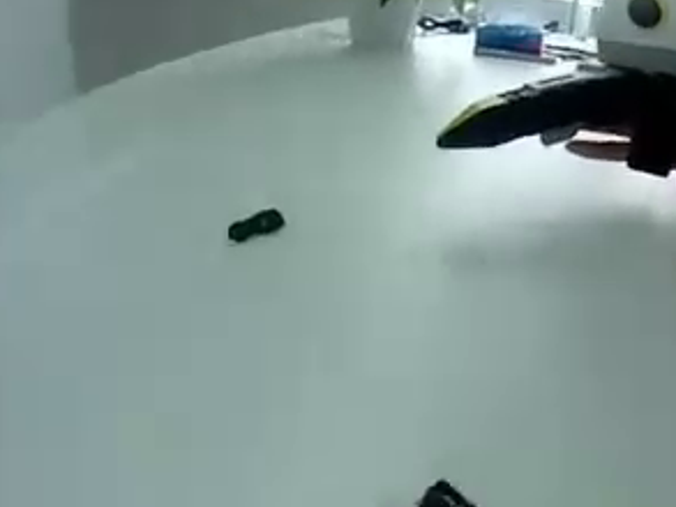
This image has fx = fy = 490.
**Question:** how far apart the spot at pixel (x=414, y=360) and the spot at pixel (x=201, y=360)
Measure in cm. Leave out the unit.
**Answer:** 9.2

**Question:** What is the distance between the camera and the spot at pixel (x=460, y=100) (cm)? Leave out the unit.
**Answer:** 53.2

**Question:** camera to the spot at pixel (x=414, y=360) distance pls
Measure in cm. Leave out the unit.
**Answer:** 18.8

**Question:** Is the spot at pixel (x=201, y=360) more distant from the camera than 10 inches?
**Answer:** Nope

